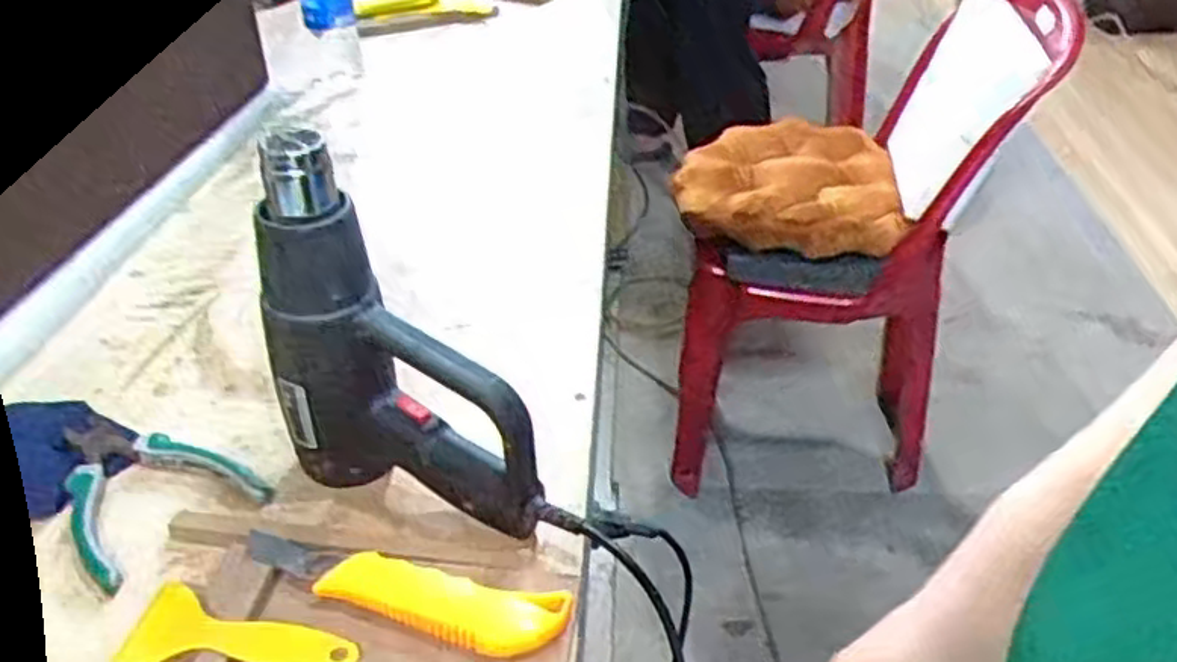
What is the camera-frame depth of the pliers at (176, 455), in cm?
60.7
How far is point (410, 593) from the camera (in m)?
0.510
